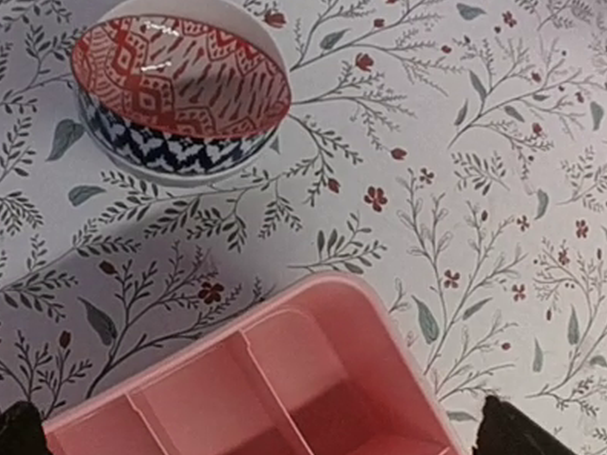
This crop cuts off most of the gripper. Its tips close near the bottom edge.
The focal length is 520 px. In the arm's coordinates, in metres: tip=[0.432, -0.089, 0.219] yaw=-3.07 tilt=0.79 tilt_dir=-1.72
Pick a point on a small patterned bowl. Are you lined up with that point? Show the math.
Small patterned bowl: pixel (181, 77)
Spot straight below the gripper: (188, 372)
Offset right in the image ≈ -0.011 m
Offset up in the image ≈ 0.176 m
Image right, in the arm's axes = (cos(yaw), sin(yaw)) = (cos(-3.07), sin(-3.07)) = (-0.997, -0.072)
Image up, in the arm's axes = (-sin(yaw), cos(yaw)) = (0.072, -0.997)
Move = offset right * image right + offset up * image up = -0.011 * (-0.997, -0.072) + 0.176 * (0.072, -0.997) = (0.024, -0.175) m
Target = tip + move = (0.432, -0.089) + (0.024, -0.175) = (0.456, -0.264) m
Distance to move = sqrt(0.024^2 + (-0.175)^2) = 0.177 m
Lined up (within 0.02 m)? 0.177 >= 0.02, so no
